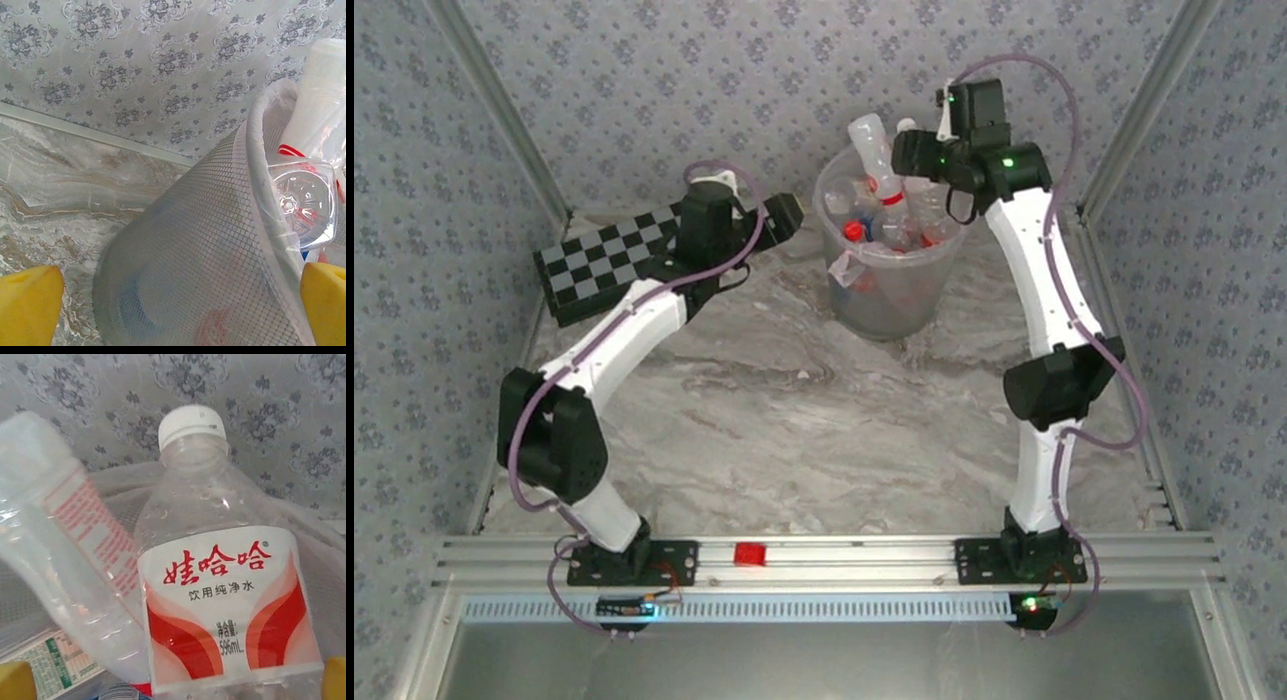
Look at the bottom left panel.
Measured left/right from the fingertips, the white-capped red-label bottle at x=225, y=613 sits 0.6 inches to the right.
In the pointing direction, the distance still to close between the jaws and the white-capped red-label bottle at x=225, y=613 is 1.2 inches.
